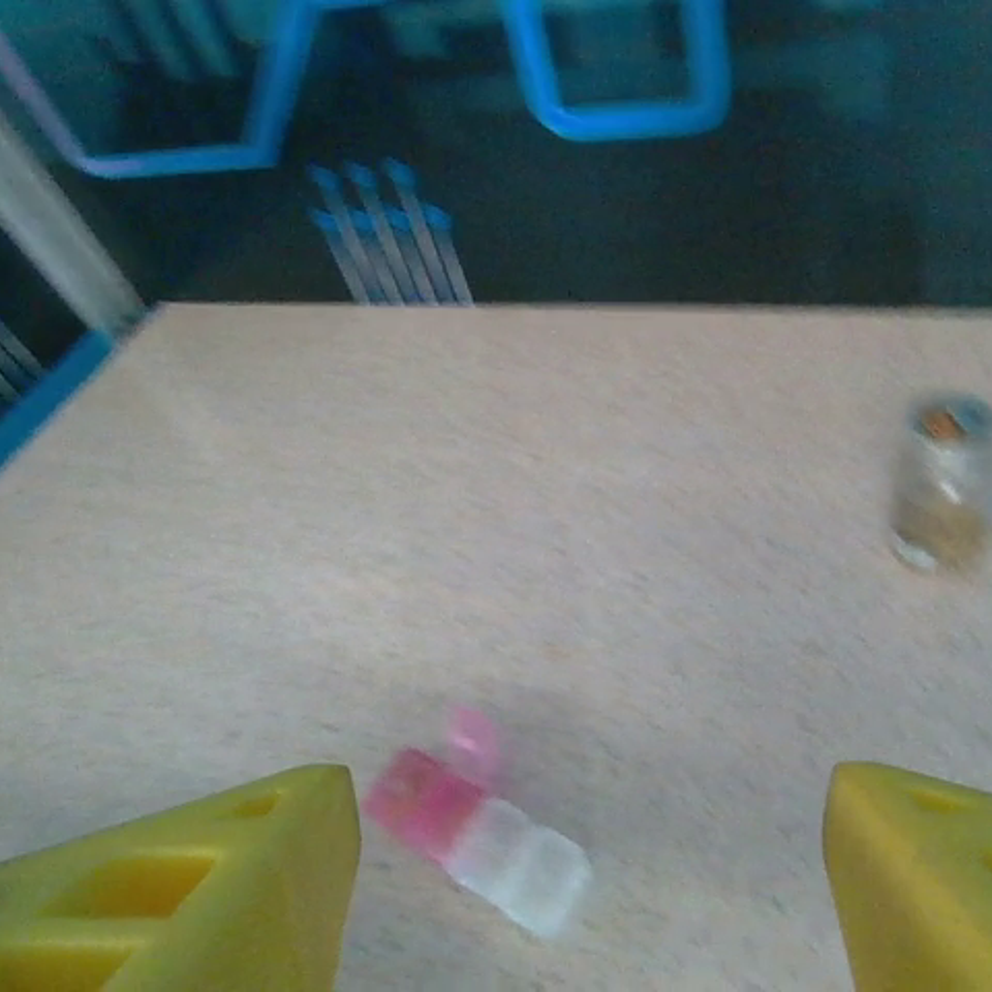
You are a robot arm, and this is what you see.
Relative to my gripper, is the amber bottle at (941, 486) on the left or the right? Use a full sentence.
Relative to the end effector, the amber bottle at (941, 486) falls on the right.

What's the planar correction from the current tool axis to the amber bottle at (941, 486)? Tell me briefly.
The gripper should go 17.2cm to the right and 9.2cm down.

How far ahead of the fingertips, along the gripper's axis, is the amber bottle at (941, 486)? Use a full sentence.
The amber bottle at (941, 486) lies ahead of the gripper tips, along the gripper axis, by 28.4cm.

